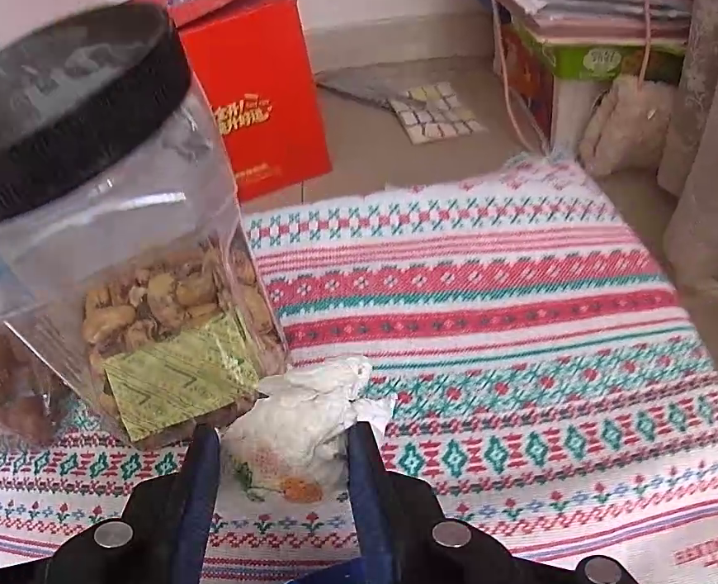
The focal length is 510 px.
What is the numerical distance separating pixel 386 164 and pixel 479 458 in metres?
0.615

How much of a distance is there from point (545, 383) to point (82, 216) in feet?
0.640

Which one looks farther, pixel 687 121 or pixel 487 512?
pixel 687 121

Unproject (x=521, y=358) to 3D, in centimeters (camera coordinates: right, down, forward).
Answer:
(7.6, 3.0, 22.6)

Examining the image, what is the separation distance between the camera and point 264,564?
6.75 inches

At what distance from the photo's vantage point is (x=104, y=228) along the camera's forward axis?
122 millimetres

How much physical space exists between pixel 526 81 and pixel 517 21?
13.3cm

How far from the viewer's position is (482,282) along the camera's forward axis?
25.5cm

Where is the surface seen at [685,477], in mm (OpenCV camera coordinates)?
(146, 77, 179)

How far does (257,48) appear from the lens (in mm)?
572

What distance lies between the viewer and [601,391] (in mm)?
211

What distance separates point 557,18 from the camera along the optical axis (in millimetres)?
514

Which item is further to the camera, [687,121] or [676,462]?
[687,121]

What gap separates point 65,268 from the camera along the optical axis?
125mm

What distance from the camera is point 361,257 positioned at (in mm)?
270

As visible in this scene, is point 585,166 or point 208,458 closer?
point 208,458

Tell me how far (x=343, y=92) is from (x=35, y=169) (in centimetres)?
87.3

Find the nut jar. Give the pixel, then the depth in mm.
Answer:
(121, 238), 127 mm
